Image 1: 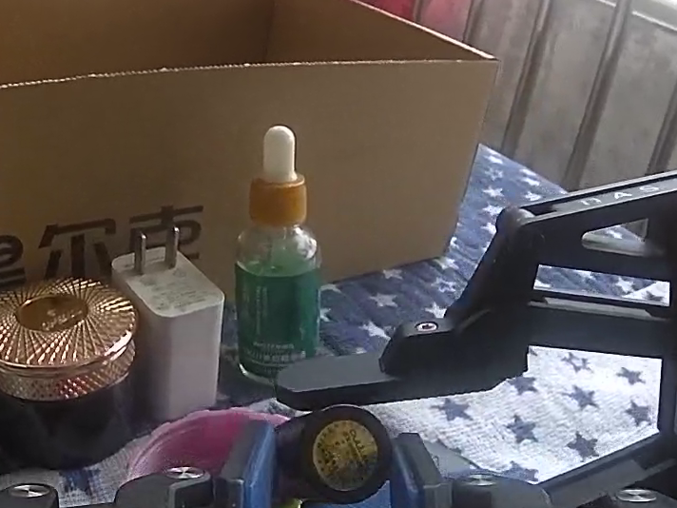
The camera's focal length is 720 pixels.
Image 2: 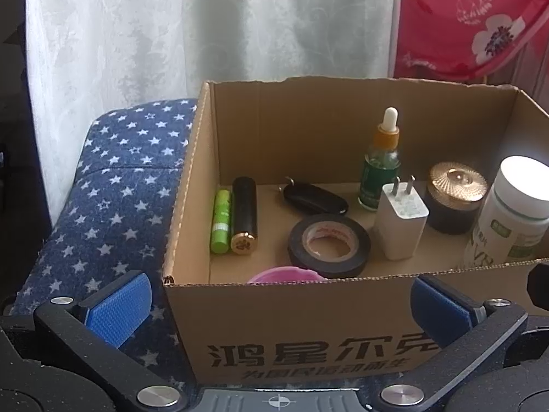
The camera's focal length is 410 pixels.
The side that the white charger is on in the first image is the left.
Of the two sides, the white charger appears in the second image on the right.
